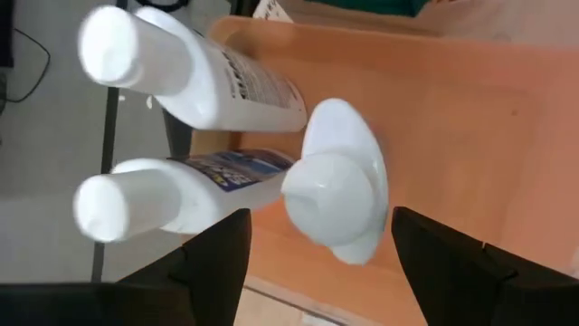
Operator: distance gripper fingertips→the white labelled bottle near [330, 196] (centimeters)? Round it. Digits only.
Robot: 1
